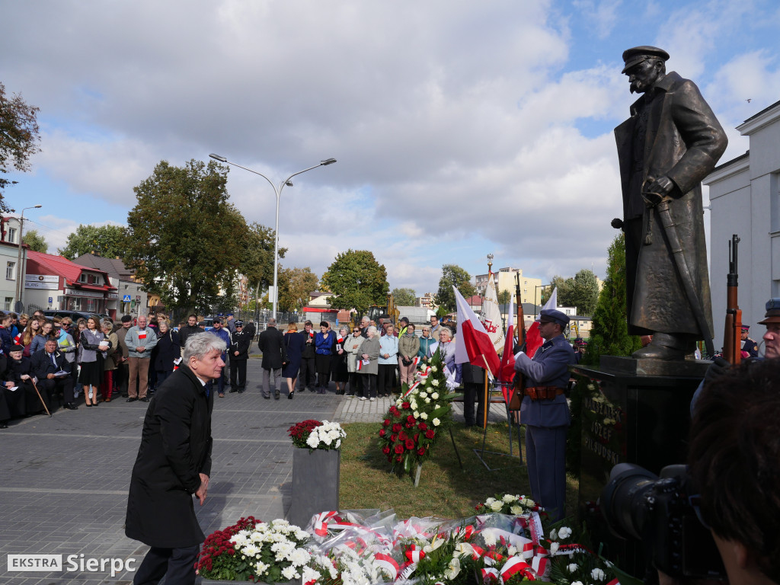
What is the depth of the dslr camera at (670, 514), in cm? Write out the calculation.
Endpoints: (616, 464), (724, 579)
True span ≈ 28.5 cm
Apparent span = √((724 − 616)² + (579 − 464)²) = 158 px
Focal length ≈ 560 px
Distance = focal length × true span / apparent span = 560 × 28.5 / 158 = 101.0 cm
